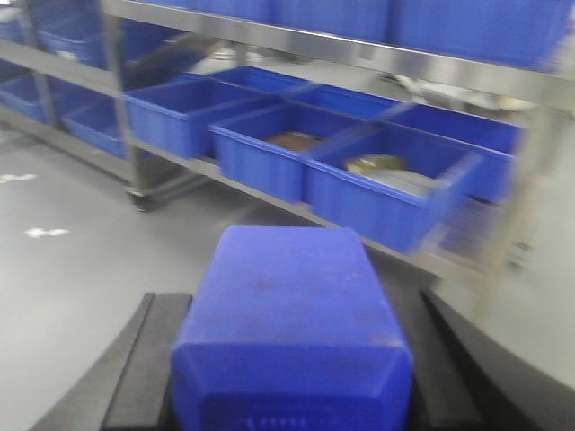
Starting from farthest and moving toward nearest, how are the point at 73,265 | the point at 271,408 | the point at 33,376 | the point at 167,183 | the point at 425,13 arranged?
1. the point at 167,183
2. the point at 73,265
3. the point at 33,376
4. the point at 425,13
5. the point at 271,408

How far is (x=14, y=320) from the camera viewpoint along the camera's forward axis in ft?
4.75

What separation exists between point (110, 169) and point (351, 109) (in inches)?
44.49

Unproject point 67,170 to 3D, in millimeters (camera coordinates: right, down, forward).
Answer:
(-1144, -156, 2336)

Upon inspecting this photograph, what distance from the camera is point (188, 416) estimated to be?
0.08 metres

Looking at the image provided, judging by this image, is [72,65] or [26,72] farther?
[26,72]

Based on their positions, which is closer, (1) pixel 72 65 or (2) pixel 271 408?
(2) pixel 271 408

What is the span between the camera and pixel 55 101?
2.22 meters

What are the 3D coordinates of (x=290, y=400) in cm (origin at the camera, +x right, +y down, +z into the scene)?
(0.1, 3.4, 7.5)

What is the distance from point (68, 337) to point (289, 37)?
1.12 meters

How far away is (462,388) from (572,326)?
1.77m

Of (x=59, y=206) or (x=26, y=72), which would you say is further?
(x=26, y=72)

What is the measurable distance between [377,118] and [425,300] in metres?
1.50

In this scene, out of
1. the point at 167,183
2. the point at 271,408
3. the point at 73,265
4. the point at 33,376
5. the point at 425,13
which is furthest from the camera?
the point at 167,183

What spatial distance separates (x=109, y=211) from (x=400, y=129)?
1.32 metres

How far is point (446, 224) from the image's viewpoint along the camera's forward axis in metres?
1.30

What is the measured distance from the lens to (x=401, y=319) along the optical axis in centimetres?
10.5

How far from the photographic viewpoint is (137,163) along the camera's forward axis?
185.8 cm

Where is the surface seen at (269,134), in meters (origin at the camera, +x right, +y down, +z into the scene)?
(-0.063, -0.241, 1.622)

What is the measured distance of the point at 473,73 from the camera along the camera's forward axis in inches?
37.86

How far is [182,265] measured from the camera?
1.71 metres

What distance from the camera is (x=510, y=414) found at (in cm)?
7.0

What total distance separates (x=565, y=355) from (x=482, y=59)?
1.02 m
